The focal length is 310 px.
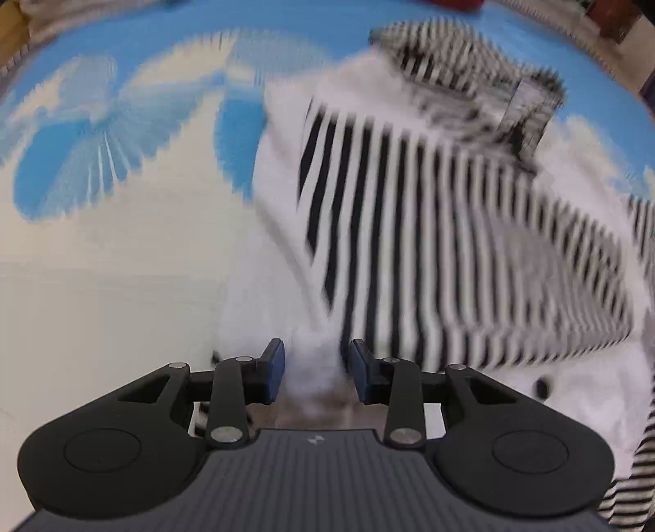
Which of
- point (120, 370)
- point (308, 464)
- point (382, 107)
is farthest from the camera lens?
point (382, 107)

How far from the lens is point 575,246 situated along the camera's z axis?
23.6 cm

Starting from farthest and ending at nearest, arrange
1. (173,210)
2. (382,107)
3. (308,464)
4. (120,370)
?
(382,107)
(173,210)
(120,370)
(308,464)

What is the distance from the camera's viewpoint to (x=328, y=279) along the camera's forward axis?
0.661ft

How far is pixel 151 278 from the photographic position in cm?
20.1

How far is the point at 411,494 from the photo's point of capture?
0.04 meters

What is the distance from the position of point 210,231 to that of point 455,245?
18.9cm

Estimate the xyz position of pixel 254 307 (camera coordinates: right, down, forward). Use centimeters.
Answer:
(-4.5, 2.2, 19.7)

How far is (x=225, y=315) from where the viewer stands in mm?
196

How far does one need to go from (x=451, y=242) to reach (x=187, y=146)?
24.4cm

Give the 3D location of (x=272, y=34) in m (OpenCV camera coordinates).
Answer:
(-0.070, -0.328, 0.316)

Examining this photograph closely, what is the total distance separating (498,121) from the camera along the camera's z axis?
10.86 inches

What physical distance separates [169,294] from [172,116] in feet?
0.63

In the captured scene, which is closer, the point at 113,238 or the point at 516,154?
the point at 113,238

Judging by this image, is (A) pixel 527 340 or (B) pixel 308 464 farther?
(A) pixel 527 340

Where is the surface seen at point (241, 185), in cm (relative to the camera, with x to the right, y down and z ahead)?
(-6.6, -7.2, 23.0)

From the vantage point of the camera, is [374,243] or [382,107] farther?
[382,107]

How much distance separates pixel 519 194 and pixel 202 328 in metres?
0.30

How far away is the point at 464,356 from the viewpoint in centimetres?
19.0

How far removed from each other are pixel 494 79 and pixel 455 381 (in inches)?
16.16

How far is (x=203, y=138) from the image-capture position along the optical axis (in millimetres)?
245

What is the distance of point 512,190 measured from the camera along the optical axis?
0.25m

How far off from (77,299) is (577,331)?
0.44m
